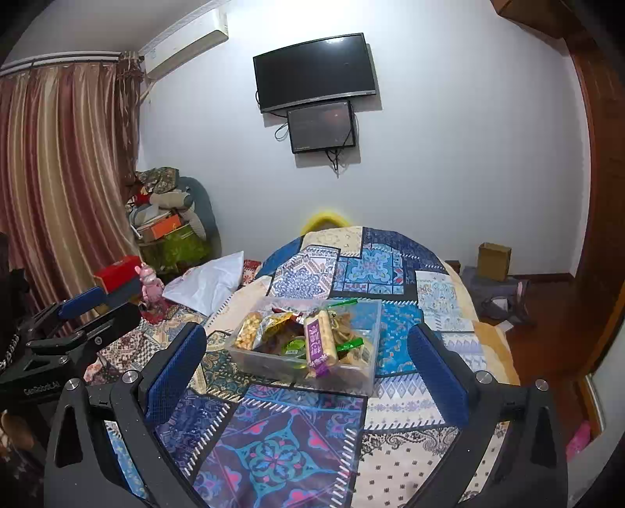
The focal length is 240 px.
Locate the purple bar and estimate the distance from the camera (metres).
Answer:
[317,346], 0.322 metres

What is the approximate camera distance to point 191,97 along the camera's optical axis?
1465mm

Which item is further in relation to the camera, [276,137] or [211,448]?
[276,137]

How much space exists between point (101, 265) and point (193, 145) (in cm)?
119.9

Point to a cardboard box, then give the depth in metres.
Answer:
(494, 260), 1.057 metres

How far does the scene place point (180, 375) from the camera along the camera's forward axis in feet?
0.249

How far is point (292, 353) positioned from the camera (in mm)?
354

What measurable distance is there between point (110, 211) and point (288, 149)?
4.785 feet

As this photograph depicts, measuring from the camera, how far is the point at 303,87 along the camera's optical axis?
3.896 feet

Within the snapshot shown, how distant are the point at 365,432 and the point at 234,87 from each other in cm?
193.1

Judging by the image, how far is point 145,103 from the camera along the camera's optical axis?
158.3 centimetres

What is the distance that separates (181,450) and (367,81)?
1645mm

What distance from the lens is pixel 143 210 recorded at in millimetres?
1542

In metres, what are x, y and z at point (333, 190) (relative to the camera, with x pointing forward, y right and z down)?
(1.508, 0.179, -0.447)

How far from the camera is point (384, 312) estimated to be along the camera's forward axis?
51.6cm

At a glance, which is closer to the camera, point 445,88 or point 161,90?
point 445,88

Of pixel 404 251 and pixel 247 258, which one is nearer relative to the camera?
pixel 404 251

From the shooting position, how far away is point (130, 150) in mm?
1619

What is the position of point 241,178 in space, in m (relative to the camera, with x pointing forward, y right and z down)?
(1.650, -0.462, -0.590)
